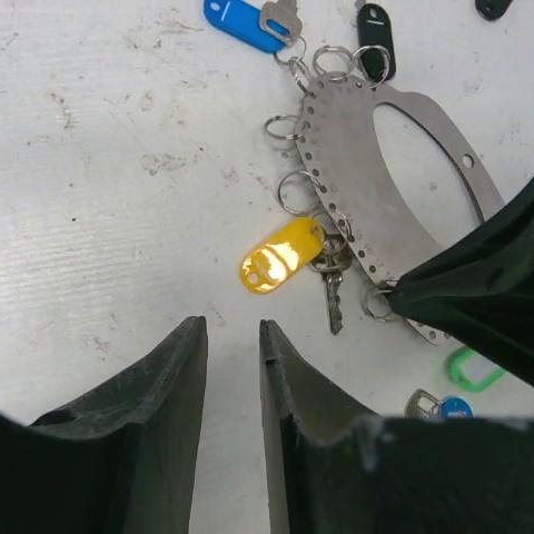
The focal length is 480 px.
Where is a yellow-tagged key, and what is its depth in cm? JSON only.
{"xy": [292, 247], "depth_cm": 24.8}
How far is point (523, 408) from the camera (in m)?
0.283
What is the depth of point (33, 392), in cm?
20.9
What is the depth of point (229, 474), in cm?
22.9
